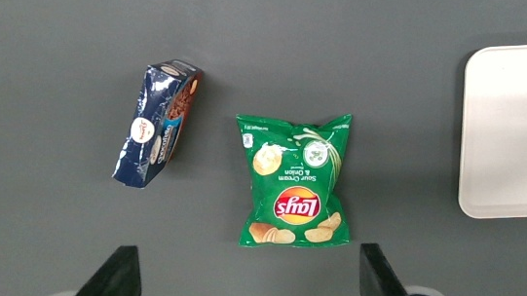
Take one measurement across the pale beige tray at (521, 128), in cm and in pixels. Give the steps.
Real size ≈ 26.0 cm
Opposite edges: (521, 46), (521, 216)
Size in pixels = 216 - 46 = 170 px
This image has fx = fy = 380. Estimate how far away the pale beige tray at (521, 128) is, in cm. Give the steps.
Depth = focal length × real size / size in pixels = 380 × 26.0 / 170 = 58.1 cm
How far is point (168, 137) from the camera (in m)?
0.488
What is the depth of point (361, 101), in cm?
55.0
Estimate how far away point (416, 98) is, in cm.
54.6
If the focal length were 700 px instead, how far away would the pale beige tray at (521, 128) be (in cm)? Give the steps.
Depth = focal length × real size / size in pixels = 700 × 26.0 / 170 = 107.1 cm
